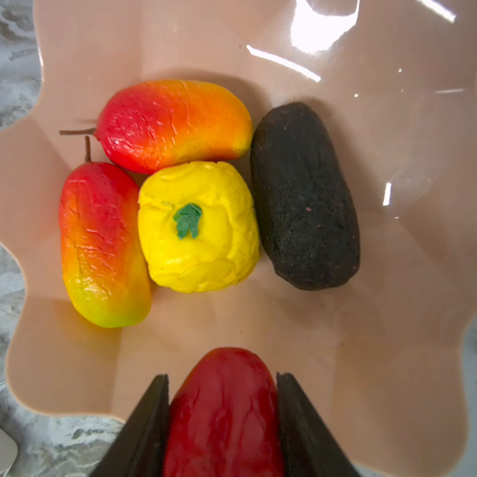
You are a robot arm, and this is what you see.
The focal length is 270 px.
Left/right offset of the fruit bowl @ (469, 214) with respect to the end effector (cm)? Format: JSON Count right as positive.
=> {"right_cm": 10.7}
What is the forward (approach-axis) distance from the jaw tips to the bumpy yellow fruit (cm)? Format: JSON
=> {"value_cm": 4.5}
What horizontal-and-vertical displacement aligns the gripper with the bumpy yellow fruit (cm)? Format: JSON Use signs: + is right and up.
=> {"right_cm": -1.3, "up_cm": 4.2}
